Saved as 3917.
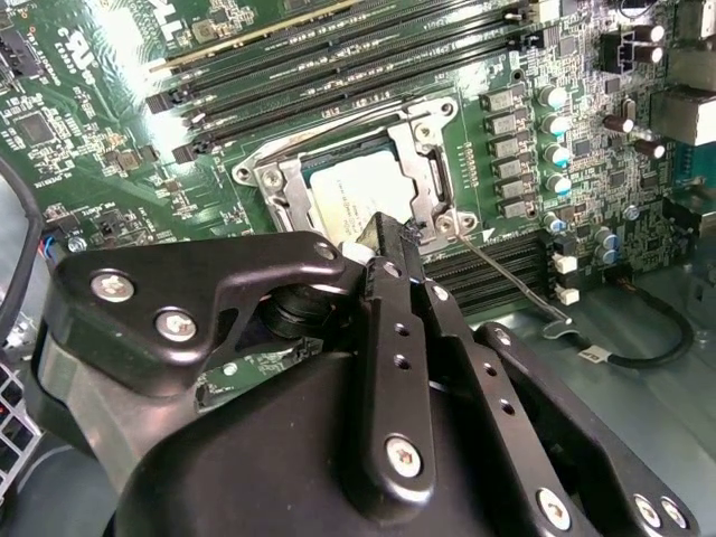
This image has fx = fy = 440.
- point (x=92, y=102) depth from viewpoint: 7.1 inches.
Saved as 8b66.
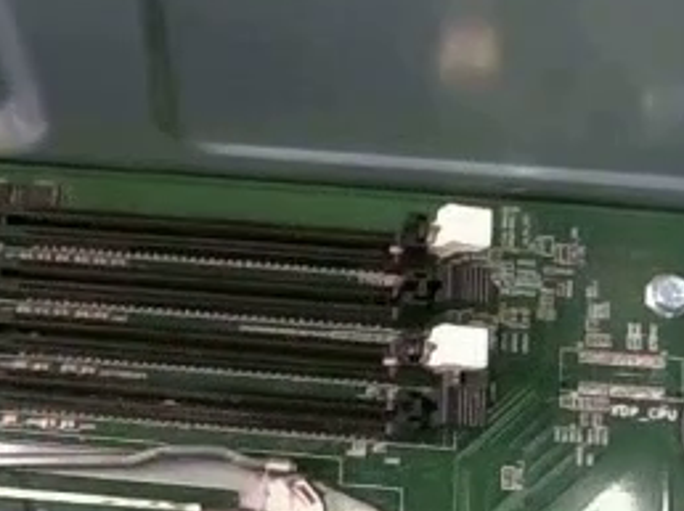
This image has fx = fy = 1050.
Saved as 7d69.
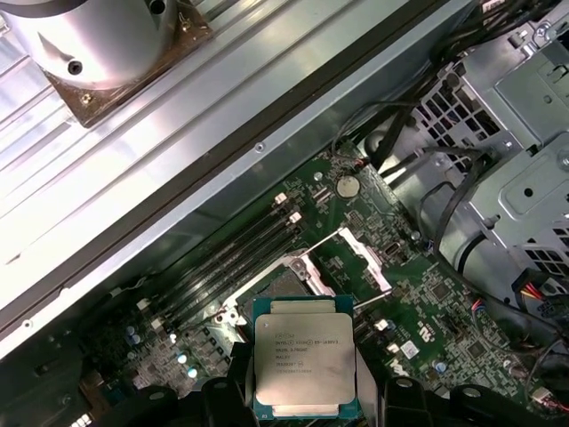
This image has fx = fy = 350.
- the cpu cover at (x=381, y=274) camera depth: 10.2 inches.
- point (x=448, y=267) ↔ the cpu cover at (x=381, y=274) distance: 3.2 inches.
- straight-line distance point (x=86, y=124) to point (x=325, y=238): 9.7 inches.
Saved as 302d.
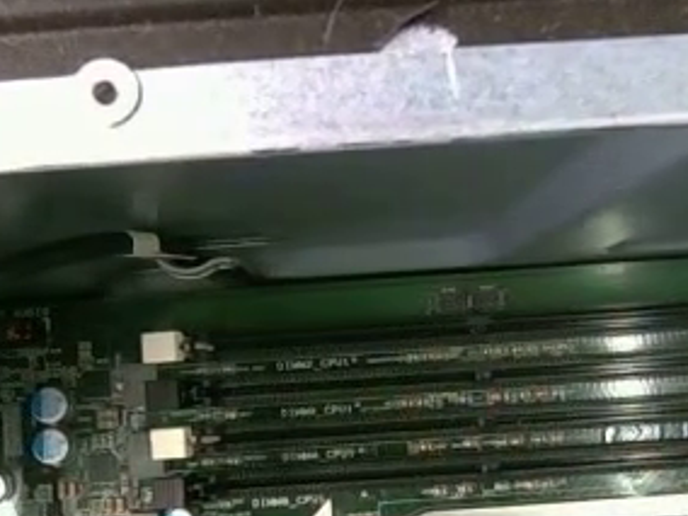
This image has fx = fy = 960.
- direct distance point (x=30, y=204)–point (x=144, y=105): 2.9 inches.
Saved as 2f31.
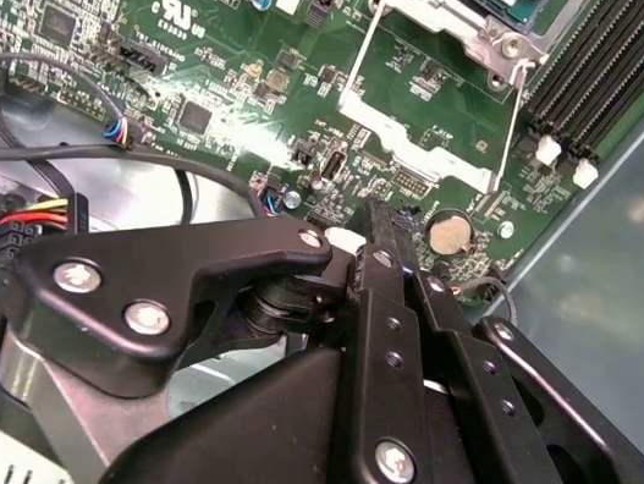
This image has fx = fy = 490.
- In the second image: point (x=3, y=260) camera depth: 7.3 inches.
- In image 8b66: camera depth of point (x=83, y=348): 7.1 inches.
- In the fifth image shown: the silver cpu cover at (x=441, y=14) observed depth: 7.0 inches.
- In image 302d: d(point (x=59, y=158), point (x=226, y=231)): 4.2 inches.
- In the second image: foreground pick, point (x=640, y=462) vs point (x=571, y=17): Point (x=571, y=17).
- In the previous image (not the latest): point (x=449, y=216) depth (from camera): 6.7 inches.
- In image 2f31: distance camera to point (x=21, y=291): 2.6 inches.
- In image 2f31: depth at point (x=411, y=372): 3.2 inches.
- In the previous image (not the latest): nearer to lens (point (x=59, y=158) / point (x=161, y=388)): Point (x=59, y=158).
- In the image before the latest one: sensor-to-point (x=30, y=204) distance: 5.4 inches.
